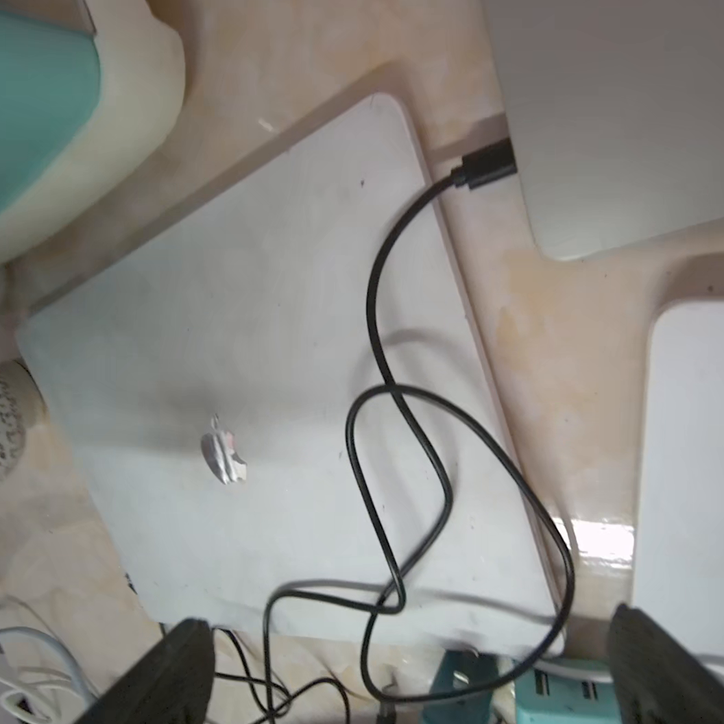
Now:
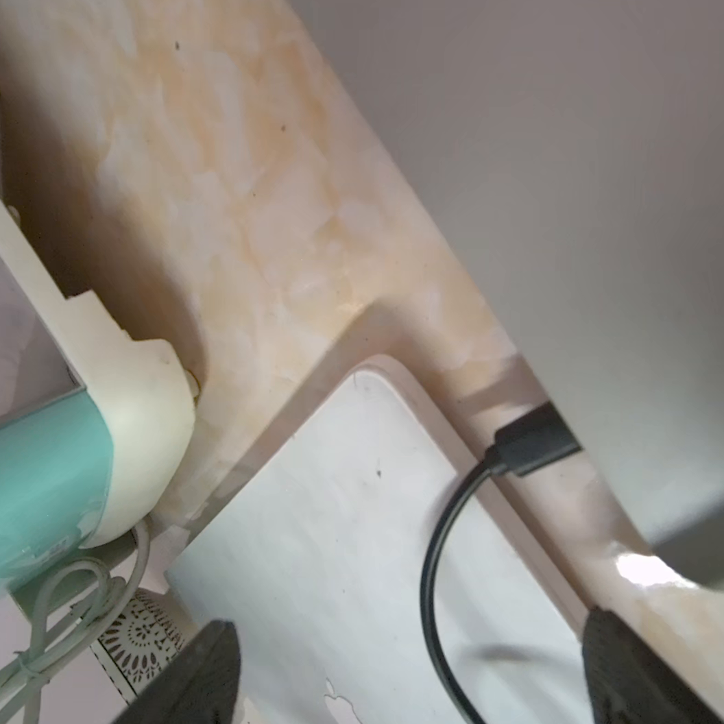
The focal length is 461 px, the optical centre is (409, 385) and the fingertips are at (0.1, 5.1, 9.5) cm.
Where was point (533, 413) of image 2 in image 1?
[493, 145]
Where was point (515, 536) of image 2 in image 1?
[445, 244]
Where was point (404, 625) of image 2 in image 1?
[330, 329]
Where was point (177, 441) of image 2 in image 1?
[145, 144]
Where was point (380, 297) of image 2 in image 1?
[400, 57]
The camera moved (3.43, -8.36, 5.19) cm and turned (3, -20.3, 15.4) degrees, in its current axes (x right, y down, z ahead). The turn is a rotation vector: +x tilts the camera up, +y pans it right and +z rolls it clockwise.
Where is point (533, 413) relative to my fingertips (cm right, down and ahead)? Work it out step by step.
Match in image 1: (493, 145)
Lens distortion: small, but non-square pixels can throw off triangulation
Estimated depth ≈ 9.0 cm
Right of the camera = (x - centre x) · depth / focal length = (533 - 409) · 9.0 / 461 = 2.4 cm
Down from the camera = (y - centre y) · depth / focal length = (413 - 385) · 9.0 / 461 = 0.5 cm
Offset = (right, down, depth) - fingertips = (2.4, 0.5, 9.0) - (0.1, 5.1, 9.5) = (2.3, -4.6, -0.5) cm
Between the fingers? no
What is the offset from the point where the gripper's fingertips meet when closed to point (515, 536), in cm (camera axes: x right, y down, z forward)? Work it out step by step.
Match in image 1: (445, 244)
Lens distortion: small, but non-square pixels can throw off triangulation
Estimated depth ≈ 11.0 cm
Right of the camera ≈ 2.5 cm
Down from the camera ≈ 3.4 cm
Offset = (right, down, depth) - fingertips = (2.5, 3.4, 11.0) - (0.1, 5.1, 9.5) = (2.4, -1.7, 1.5) cm
Between the fingers? no
